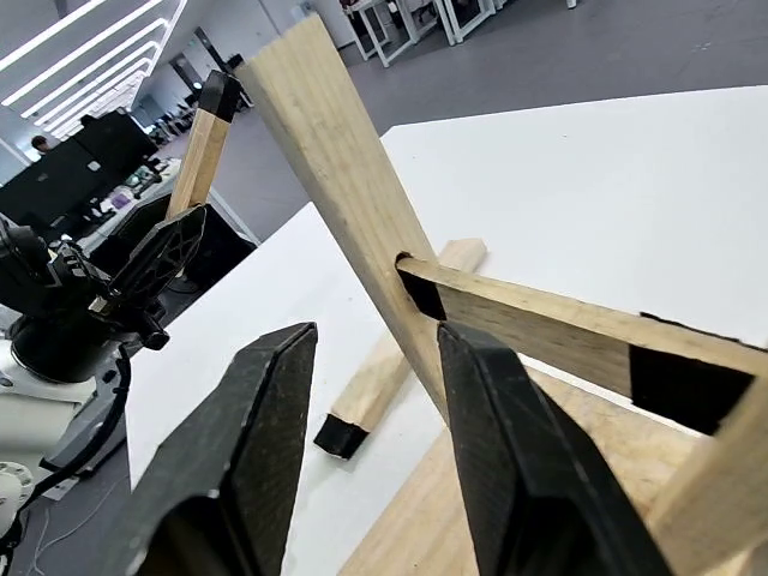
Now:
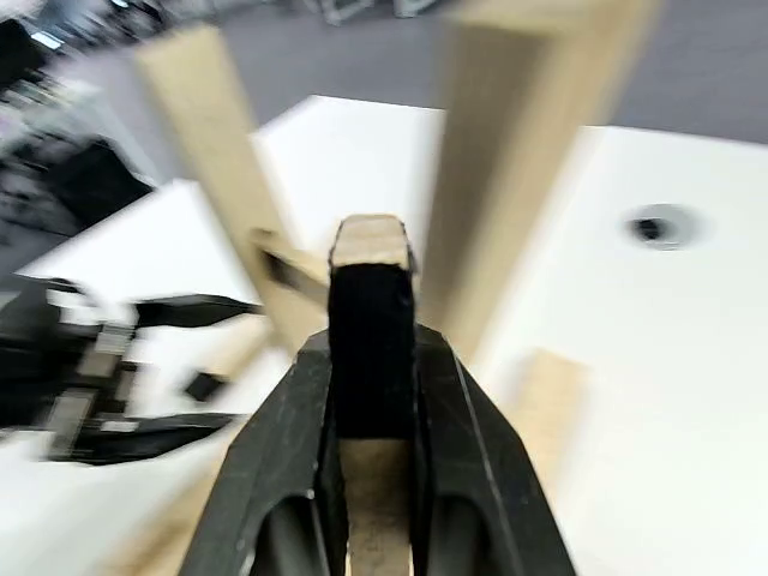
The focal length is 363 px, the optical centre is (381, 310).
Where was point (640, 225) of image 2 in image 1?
out of view
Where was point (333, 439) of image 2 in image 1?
on the gripper
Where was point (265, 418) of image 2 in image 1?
on the gripper
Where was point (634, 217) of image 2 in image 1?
out of view
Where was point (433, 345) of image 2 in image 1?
on the gripper
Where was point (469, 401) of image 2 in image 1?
on the gripper
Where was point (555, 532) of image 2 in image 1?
on the gripper
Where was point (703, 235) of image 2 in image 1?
out of view
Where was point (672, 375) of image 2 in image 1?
out of view
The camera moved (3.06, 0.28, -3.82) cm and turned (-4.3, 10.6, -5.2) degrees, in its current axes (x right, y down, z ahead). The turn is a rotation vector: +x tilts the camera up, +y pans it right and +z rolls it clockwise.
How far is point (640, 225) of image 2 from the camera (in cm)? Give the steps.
Match in image 1: out of view, so can't triangulate
Depth ≈ 32.0 cm
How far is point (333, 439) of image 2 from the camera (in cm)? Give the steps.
Match in image 1: it moves with the camera, so can't triangulate
Depth ≈ 6.4 cm
